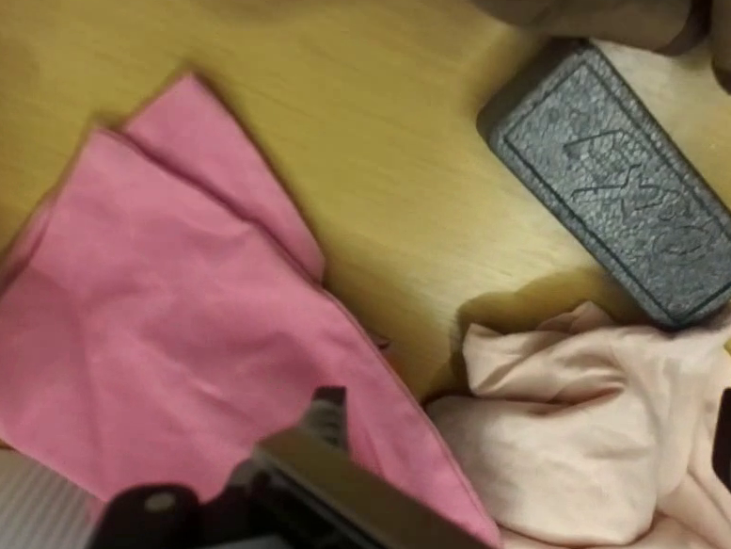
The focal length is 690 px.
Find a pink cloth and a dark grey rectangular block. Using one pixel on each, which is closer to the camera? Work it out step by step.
Pink cloth: pixel (151, 353), depth ≈ 29.7 cm
Dark grey rectangular block: pixel (574, 134), depth ≈ 25.3 cm
Comparison: 25.3 < 29.7
Closer to the camera: dark grey rectangular block
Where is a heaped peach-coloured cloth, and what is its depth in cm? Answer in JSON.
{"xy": [578, 433], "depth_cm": 29.9}
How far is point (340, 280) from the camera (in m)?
0.31
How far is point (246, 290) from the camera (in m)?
0.29
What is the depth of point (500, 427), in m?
0.31
